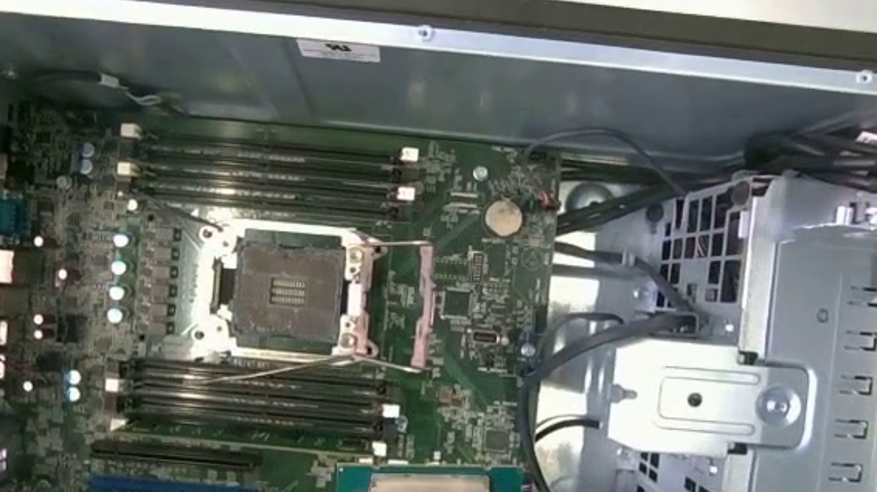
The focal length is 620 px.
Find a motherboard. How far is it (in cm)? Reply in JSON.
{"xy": [249, 309], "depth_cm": 34.0}
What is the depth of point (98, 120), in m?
0.340
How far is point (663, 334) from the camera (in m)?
0.275
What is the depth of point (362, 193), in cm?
33.8
